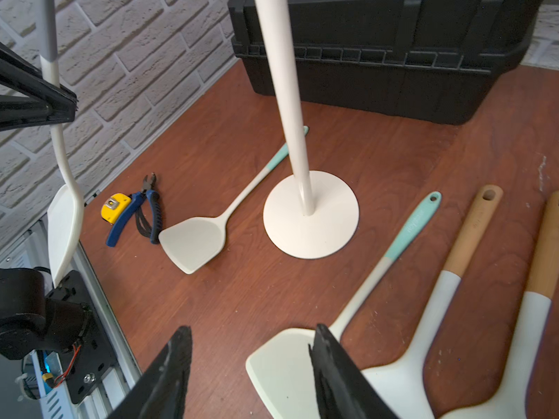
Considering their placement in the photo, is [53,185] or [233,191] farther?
[53,185]

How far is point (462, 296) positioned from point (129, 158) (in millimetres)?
688

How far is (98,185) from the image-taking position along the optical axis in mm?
556

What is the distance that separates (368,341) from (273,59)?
282mm

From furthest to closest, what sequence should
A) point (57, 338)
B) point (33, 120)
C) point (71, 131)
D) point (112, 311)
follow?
point (71, 131) > point (112, 311) > point (57, 338) > point (33, 120)

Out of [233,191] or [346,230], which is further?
[233,191]

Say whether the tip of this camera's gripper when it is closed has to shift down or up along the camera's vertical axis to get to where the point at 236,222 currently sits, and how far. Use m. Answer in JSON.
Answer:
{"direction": "up", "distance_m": 0.030}

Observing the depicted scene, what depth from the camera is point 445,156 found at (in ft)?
1.205

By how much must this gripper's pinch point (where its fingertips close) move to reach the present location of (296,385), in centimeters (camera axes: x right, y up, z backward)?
(2.6, -12.3, -15.8)

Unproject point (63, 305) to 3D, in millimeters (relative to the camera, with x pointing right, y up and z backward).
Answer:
(-317, -131, -312)

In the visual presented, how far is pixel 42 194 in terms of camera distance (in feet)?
1.554

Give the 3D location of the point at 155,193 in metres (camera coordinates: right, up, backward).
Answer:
(-0.242, 0.029, -0.433)

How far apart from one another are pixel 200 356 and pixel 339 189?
292 mm

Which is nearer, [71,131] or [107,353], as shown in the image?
[107,353]

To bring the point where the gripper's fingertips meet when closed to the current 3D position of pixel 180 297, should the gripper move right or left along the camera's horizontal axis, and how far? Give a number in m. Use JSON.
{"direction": "left", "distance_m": 0.140}

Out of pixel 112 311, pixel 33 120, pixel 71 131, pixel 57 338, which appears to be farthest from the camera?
pixel 71 131

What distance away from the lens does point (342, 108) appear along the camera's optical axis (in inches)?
17.60

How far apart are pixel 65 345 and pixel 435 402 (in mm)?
463

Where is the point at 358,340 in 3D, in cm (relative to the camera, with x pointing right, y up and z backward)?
(8.7, -13.7, -28.1)

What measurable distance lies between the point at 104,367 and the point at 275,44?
1.364 feet

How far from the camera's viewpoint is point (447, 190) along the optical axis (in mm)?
344

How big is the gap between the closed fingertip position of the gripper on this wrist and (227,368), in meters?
0.242

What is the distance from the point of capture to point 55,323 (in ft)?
0.950

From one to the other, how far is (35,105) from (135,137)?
20.02 inches

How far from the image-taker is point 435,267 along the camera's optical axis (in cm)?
30.3

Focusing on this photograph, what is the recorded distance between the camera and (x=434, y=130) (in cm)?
39.1

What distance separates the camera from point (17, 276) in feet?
0.833
